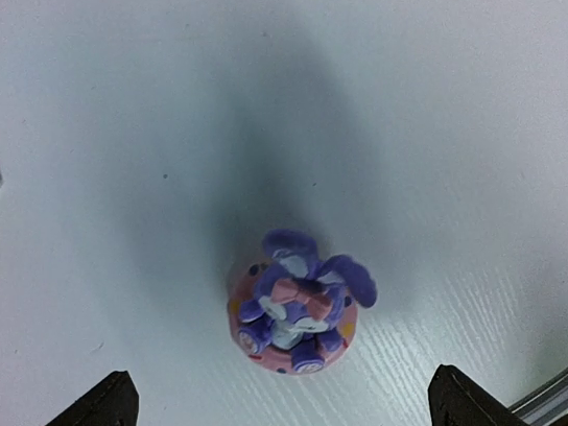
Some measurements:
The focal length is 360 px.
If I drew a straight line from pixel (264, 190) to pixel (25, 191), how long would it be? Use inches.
About 6.6in.

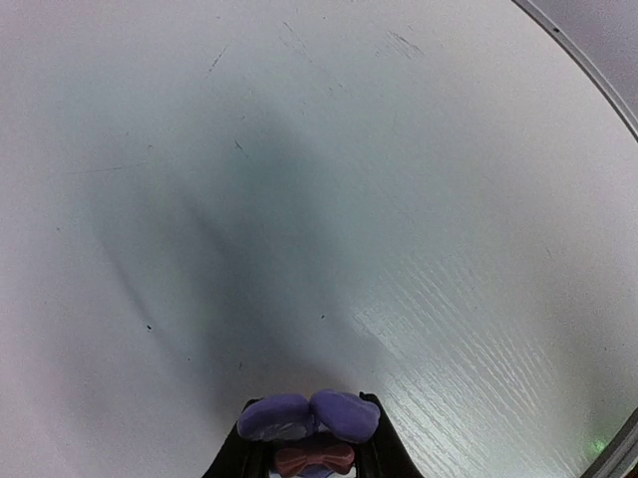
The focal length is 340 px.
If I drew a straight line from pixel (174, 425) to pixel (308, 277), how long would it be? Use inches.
About 3.7in.

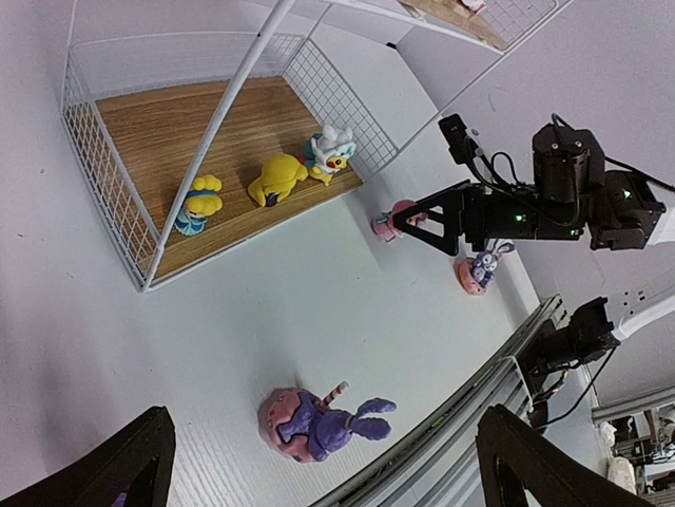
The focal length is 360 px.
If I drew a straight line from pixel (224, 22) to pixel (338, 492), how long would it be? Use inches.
About 24.2in.

